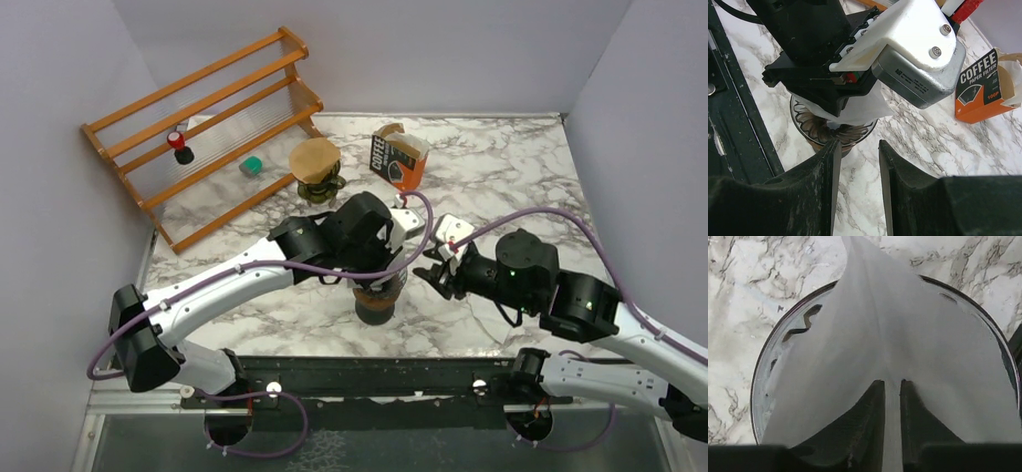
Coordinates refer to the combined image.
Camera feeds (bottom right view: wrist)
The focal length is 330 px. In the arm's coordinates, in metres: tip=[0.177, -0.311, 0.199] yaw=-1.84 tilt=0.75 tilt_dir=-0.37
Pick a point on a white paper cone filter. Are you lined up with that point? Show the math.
White paper cone filter: at (889, 321)
Where the gripper would land if it went straight down: (885, 341)
Error right in the picture ≈ -0.002 m
Error up in the picture ≈ 0.030 m
Picture right, in the arm's axes = (cos(yaw), sin(yaw)) = (cos(-1.84), sin(-1.84)) = (-0.266, -0.964)
Picture up, in the arm's axes = (-sin(yaw), cos(yaw)) = (0.964, -0.266)
Move = error right × picture right + error up × picture up = -0.002 × (-0.266, -0.964) + 0.030 × (0.964, -0.266) = (0.029, -0.006) m
Goal = tip + move = (0.177, -0.311) + (0.029, -0.006) = (0.206, -0.317) m
Distance to move = √(0.029² + (-0.006)²) = 0.030 m
Lined up (within 0.02 m)? 0.030 ≥ 0.02, so no
